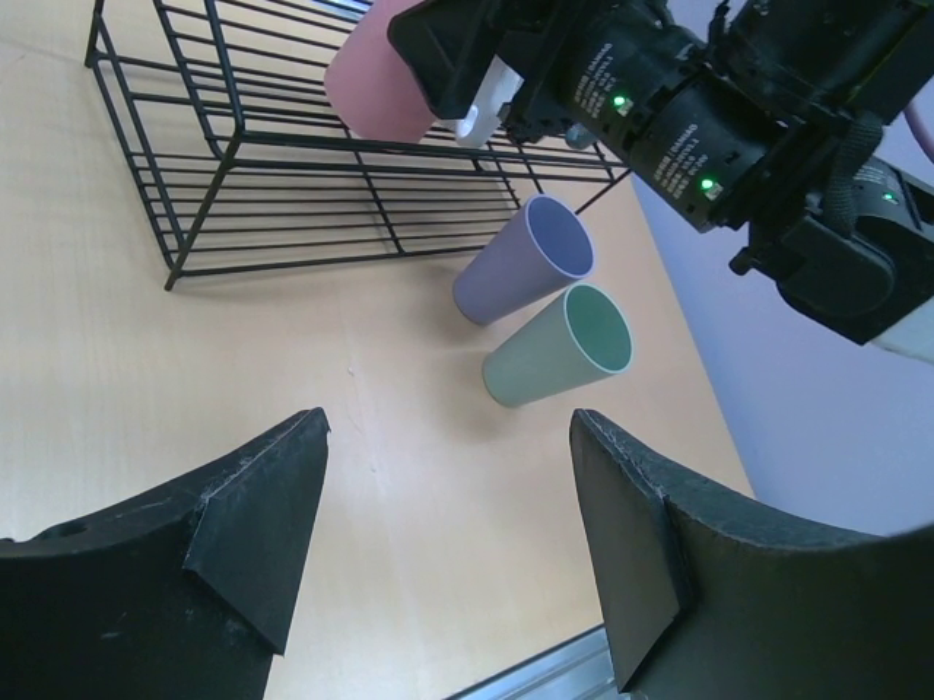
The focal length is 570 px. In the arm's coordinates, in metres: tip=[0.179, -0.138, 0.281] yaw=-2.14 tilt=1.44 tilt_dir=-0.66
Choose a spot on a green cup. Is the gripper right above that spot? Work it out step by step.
Green cup: pixel (546, 349)
Going straight down, the gripper lands at: (192, 570)
Offset right in the image ≈ 0.218 m
Offset up in the image ≈ 0.186 m
Image right, in the arm's axes = (cos(yaw), sin(yaw)) = (cos(-2.14), sin(-2.14)) = (-0.539, -0.842)
Image up, in the arm's axes = (-sin(yaw), cos(yaw)) = (0.842, -0.539)
Move = offset right * image right + offset up * image up = 0.218 * (-0.539, -0.842) + 0.186 * (0.842, -0.539) = (0.039, -0.284) m
Target = tip + move = (0.179, -0.138) + (0.039, -0.284) = (0.218, -0.422) m
Length of the move = sqrt(0.039^2 + (-0.284)^2) = 0.287 m
Lined up (within 0.02 m)? 0.287 >= 0.02, so no
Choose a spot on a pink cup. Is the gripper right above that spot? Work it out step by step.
Pink cup: pixel (371, 86)
Going straight down, the gripper lands at: (192, 570)
Offset right in the image ≈ 0.004 m
Offset up in the image ≈ 0.260 m
Image right, in the arm's axes = (cos(yaw), sin(yaw)) = (cos(-2.14), sin(-2.14)) = (-0.539, -0.842)
Image up, in the arm's axes = (-sin(yaw), cos(yaw)) = (0.842, -0.539)
Move = offset right * image right + offset up * image up = 0.004 * (-0.539, -0.842) + 0.260 * (0.842, -0.539) = (0.217, -0.144) m
Target = tip + move = (0.179, -0.138) + (0.217, -0.144) = (0.396, -0.282) m
Length of the move = sqrt(0.217^2 + (-0.144)^2) = 0.260 m
Lined up (within 0.02 m)? 0.260 >= 0.02, so no
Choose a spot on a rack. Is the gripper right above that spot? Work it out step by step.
Rack: pixel (254, 181)
Going straight down, the gripper lands at: (192, 570)
Offset right in the image ≈ -0.023 m (measured in the arm's xy plane; from this camera angle, the point appears right of the landing spot)
Offset up in the image ≈ 0.306 m
Image right, in the arm's axes = (cos(yaw), sin(yaw)) = (cos(-2.14), sin(-2.14)) = (-0.539, -0.842)
Image up, in the arm's axes = (-sin(yaw), cos(yaw)) = (0.842, -0.539)
Move = offset right * image right + offset up * image up = -0.023 * (-0.539, -0.842) + 0.306 * (0.842, -0.539) = (0.270, -0.146) m
Target = tip + move = (0.179, -0.138) + (0.270, -0.146) = (0.449, -0.284) m
Length of the move = sqrt(0.270^2 + (-0.146)^2) = 0.307 m
Lined up (within 0.02 m)? 0.307 >= 0.02, so no
